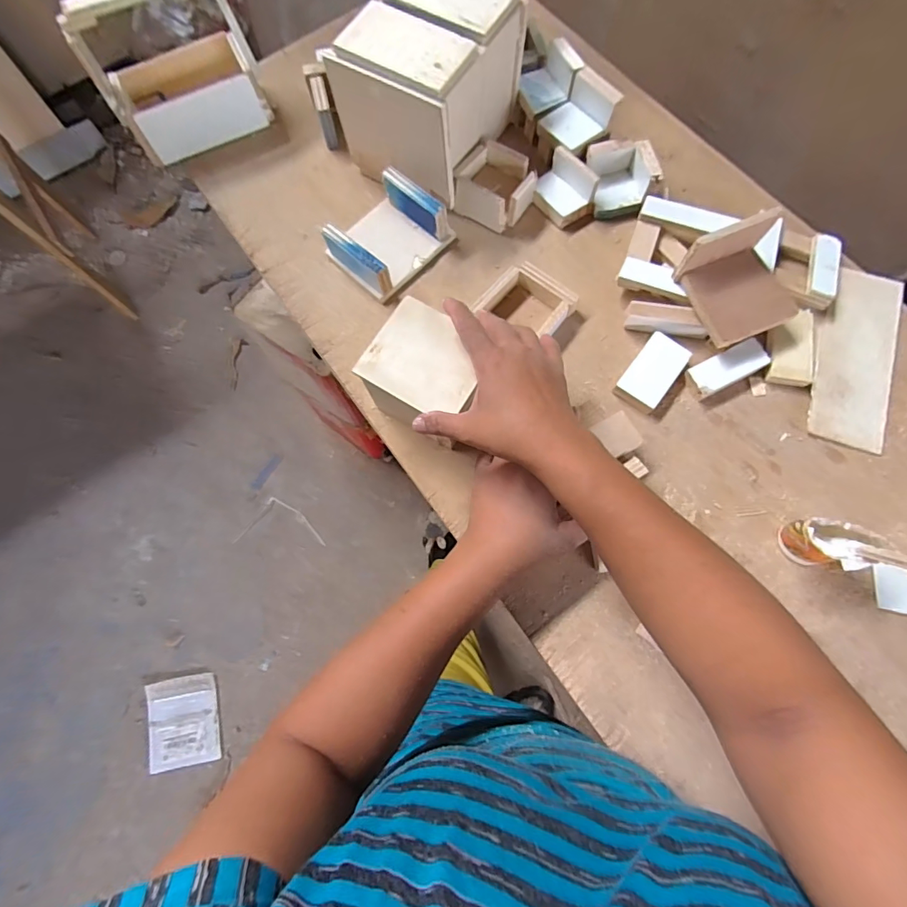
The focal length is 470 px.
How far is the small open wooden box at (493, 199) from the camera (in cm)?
53.3
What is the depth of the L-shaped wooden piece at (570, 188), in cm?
52.8
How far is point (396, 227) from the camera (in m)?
0.49
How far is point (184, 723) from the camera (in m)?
1.13
